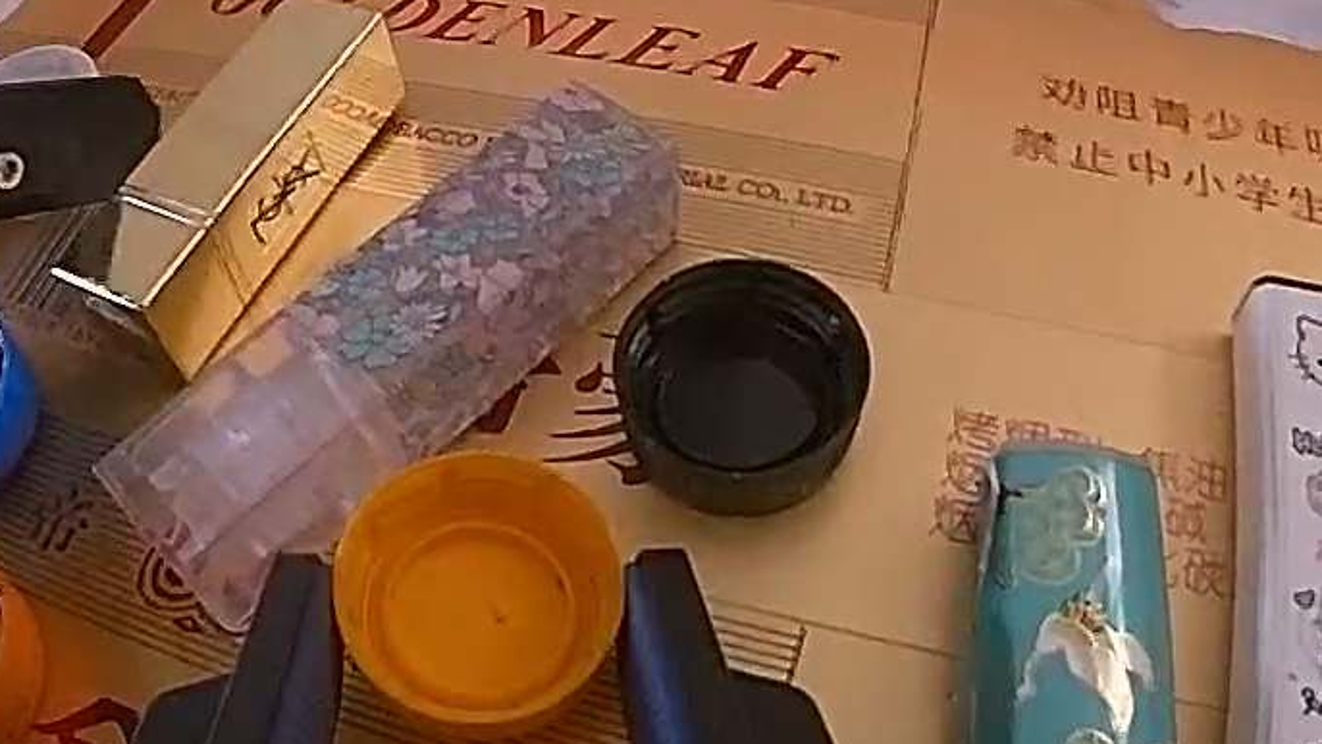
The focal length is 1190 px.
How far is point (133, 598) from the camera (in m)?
0.142
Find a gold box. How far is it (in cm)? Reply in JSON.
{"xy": [276, 168], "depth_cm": 16.3}
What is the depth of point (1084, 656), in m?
0.106
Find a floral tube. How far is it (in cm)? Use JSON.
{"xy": [440, 284], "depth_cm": 13.9}
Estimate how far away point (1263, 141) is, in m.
0.162
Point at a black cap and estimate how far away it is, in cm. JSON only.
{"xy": [748, 361], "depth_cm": 14.0}
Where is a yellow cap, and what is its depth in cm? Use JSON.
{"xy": [478, 590], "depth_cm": 12.4}
